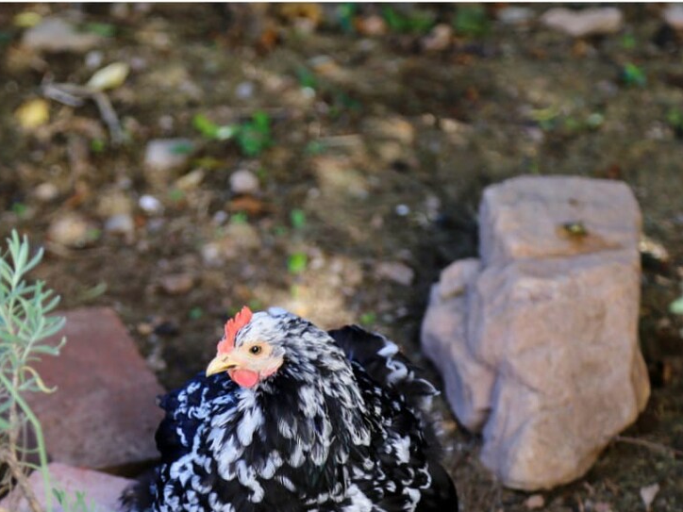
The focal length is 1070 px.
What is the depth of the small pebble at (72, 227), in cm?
416.0
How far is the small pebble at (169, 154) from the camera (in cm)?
441.0
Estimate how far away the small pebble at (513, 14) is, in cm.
516.0
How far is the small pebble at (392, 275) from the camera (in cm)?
393.0
